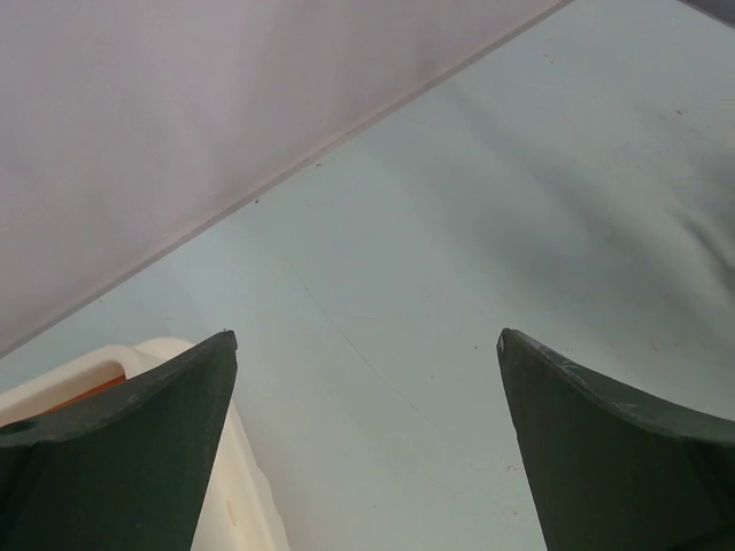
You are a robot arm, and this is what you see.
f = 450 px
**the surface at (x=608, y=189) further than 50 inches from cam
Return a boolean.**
False

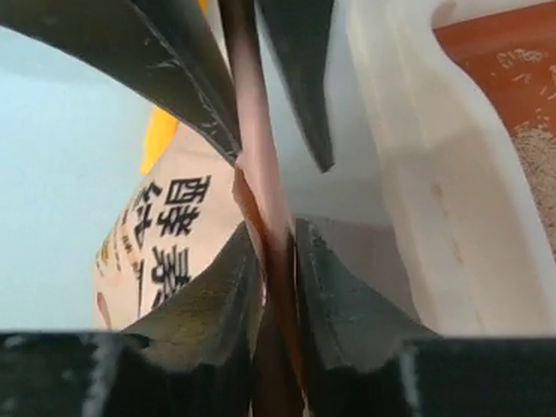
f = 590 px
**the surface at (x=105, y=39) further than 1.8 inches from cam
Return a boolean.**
True

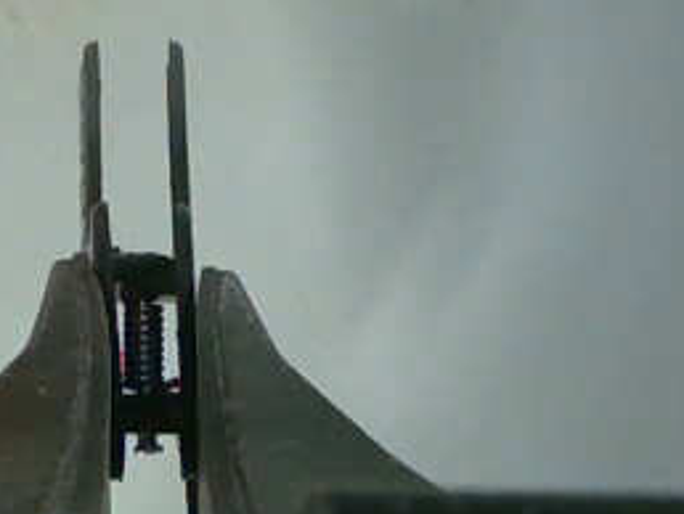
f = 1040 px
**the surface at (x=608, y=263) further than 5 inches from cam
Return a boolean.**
True

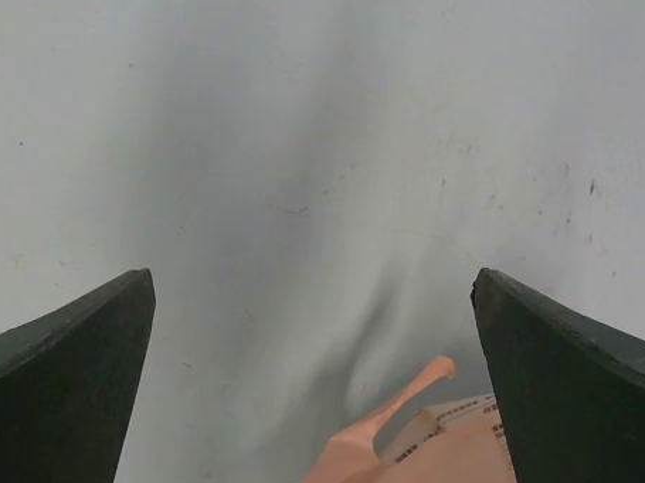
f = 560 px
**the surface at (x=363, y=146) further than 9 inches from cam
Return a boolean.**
True

